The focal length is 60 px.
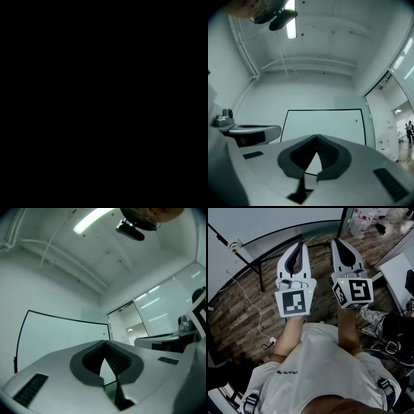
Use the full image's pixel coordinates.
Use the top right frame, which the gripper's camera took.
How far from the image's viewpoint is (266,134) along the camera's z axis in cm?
9.0

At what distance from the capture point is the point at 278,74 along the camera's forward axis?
2.250m

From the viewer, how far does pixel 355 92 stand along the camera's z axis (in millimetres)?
1703

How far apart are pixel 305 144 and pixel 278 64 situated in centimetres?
289.7

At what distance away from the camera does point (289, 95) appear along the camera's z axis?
172.7 cm

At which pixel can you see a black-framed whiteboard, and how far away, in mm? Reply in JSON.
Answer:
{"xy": [325, 124], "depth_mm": 763}

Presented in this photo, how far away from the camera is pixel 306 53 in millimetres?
1724

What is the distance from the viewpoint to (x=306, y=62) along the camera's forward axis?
6.340 ft

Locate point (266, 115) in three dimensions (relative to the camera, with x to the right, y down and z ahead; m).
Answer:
(-1.169, 0.340, 1.429)

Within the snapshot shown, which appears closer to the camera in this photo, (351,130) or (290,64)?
(351,130)

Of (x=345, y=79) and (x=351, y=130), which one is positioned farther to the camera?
(x=345, y=79)

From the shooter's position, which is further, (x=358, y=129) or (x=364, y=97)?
(x=364, y=97)

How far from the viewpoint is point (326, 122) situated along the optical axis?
0.772 m

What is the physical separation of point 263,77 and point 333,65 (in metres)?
2.936

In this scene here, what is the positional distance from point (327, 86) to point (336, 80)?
531mm

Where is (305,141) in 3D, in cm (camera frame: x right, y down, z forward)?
(-0.8, 5.0, 7.1)

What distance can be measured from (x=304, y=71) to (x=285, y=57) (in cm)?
90.2

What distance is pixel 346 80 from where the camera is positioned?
2.066 meters
